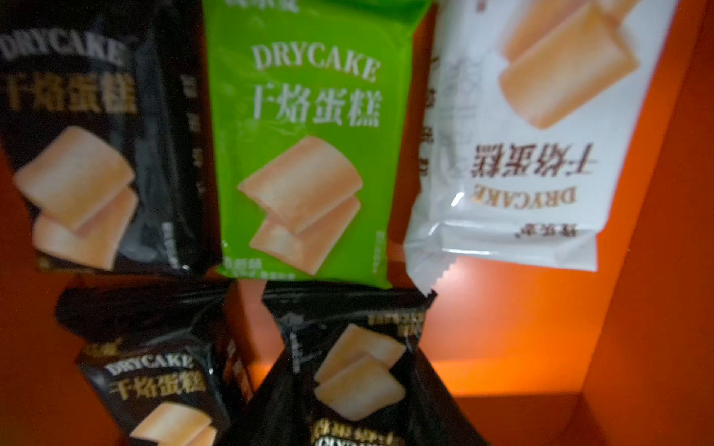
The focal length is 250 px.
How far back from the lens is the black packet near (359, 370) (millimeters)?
69 mm
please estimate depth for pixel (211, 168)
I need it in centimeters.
6.9 cm
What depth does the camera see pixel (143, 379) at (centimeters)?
7.8 cm
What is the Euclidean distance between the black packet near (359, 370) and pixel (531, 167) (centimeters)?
6.4 cm
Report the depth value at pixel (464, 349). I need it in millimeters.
91 mm
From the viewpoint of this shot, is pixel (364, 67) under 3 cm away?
nope
